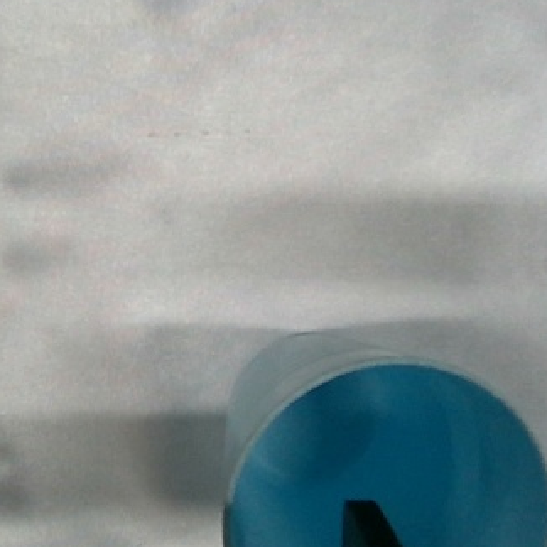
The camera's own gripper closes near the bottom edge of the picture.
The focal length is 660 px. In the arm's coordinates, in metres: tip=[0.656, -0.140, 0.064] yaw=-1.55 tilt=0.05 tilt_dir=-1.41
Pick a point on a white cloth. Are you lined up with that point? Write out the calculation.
White cloth: pixel (411, 107)
Spot straight below the gripper: (153, 451)
Gap right in the image ≈ 0.088 m
Gap up in the image ≈ 0.114 m
Image right, in the arm's axes = (cos(yaw), sin(yaw)) = (cos(-1.55), sin(-1.55)) = (0.021, -1.000)
Image up, in the arm's axes = (-sin(yaw), cos(yaw)) = (1.000, 0.021)
Move = gap right × image right + gap up × image up = 0.088 × (0.021, -1.000) + 0.114 × (1.000, 0.021) = (0.116, -0.086) m
New position = tip + move = (0.656, -0.140) + (0.116, -0.086) = (0.772, -0.226) m
Distance to move = √(0.116² + (-0.086)²) = 0.144 m
Lined up (within 0.02 m)? 0.144 ≥ 0.02, so no
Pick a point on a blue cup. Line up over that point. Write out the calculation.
Blue cup: pixel (340, 419)
Spot straight below the gripper: (153, 451)
Gap right in the image ≈ 0.064 m
Gap up in the image ≈ 0.009 m
Image right, in the arm's axes = (cos(yaw), sin(yaw)) = (cos(-1.55), sin(-1.55)) = (0.021, -1.000)
Image up, in the arm's axes = (-sin(yaw), cos(yaw)) = (1.000, 0.021)
Move = gap right × image right + gap up × image up = 0.064 × (0.021, -1.000) + 0.009 × (1.000, 0.021) = (0.010, -0.064) m
New position = tip + move = (0.656, -0.140) + (0.010, -0.064) = (0.666, -0.204) m
Distance to move = √(0.010² + (-0.064)²) = 0.065 m
Lined up already (within 0.02 m)? 0.065 ≥ 0.02, so no
